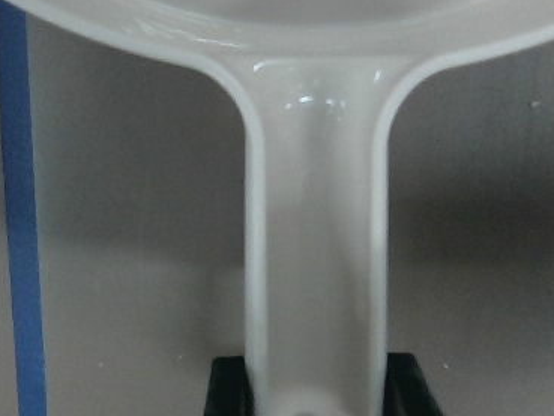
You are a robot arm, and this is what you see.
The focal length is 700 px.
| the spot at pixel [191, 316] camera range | 9.1 in |
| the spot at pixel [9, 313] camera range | 9.1 in |
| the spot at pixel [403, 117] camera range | 8.6 in |
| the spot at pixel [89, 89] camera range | 8.5 in |
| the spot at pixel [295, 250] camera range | 6.2 in |
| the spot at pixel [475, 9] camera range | 8.1 in |
